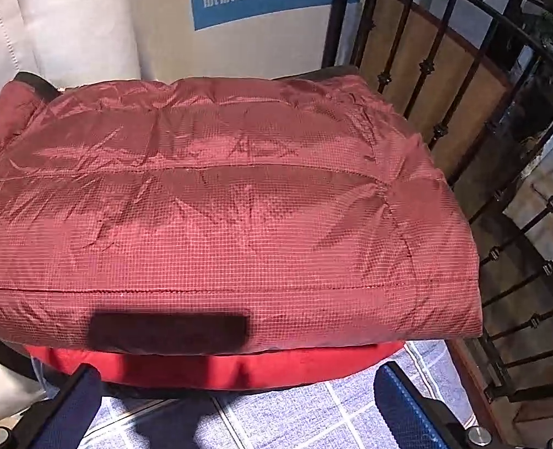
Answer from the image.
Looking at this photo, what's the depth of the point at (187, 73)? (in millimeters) Estimated at 866 millimeters.
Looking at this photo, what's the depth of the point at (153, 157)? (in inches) Somewhere near 8.8 inches.
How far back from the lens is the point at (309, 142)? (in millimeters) Maybe 249 millimeters.
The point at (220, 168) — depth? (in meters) Around 0.225 meters.
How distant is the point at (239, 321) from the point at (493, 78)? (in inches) Approximately 31.7 inches.
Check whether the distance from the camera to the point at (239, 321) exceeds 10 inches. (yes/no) no
